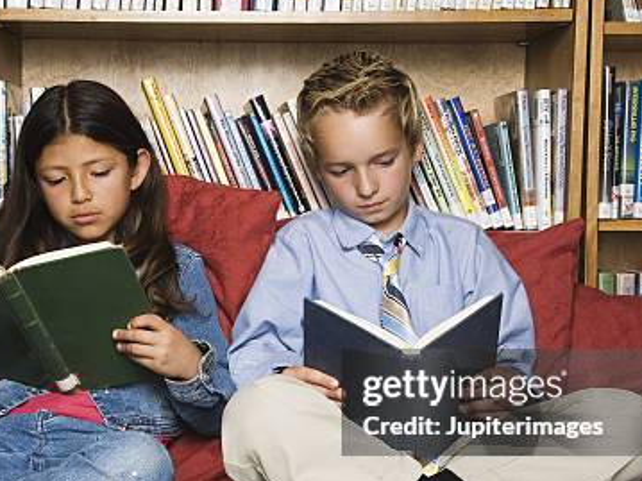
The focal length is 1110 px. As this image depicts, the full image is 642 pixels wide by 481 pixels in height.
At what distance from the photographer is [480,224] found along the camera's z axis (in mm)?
2083

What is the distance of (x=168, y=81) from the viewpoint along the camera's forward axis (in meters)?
2.29

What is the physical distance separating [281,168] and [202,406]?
2.06 ft

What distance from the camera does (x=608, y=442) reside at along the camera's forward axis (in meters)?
1.47

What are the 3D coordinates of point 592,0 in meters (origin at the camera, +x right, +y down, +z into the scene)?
(0.49, -0.43, 2.06)

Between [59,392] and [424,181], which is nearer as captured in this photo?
[59,392]

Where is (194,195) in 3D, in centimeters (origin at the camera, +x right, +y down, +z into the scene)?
(-22, -8, 191)

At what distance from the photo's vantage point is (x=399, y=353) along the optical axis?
1.30m

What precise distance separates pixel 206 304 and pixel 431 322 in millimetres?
346

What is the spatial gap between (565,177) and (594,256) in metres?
0.15

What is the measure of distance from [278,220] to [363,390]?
0.67 meters

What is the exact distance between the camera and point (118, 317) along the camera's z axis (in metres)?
1.42

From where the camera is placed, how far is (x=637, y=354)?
1863mm

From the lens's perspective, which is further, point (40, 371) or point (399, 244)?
point (399, 244)

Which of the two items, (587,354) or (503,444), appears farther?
(587,354)

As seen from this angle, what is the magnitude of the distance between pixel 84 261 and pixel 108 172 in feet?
1.17

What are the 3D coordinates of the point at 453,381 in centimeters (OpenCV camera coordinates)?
(16, 17, 136)

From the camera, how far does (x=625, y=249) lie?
2.40 metres

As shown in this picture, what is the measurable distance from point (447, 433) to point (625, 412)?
0.84 ft

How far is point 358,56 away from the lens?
184cm

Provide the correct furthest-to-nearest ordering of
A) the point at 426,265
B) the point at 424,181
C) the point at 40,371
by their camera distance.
1. the point at 424,181
2. the point at 426,265
3. the point at 40,371

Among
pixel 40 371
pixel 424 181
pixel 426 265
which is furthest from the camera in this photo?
pixel 424 181

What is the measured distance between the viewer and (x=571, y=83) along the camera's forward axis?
2.07 metres
